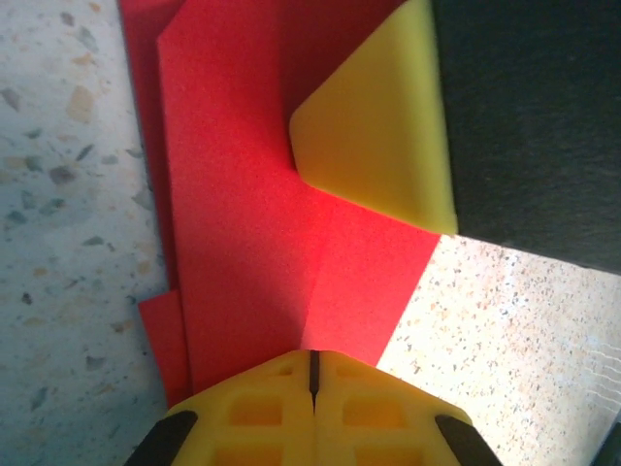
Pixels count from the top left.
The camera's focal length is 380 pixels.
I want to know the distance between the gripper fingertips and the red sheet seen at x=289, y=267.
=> About 0.027 metres.
